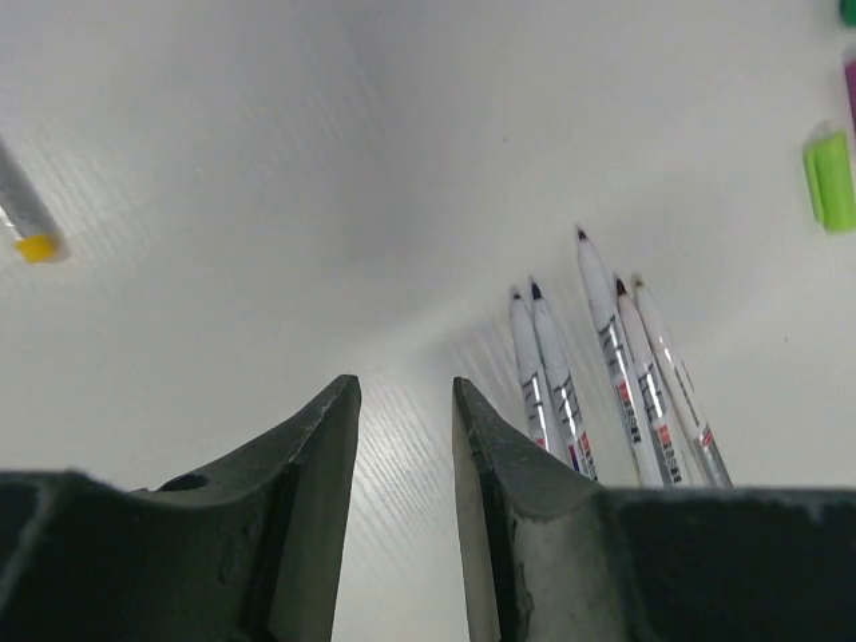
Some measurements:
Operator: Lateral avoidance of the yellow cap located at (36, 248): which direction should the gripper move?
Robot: right
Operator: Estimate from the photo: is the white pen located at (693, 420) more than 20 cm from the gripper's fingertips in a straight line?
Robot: no
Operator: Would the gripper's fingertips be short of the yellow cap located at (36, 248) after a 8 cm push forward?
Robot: no
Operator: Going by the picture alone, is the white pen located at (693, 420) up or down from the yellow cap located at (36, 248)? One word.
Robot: down
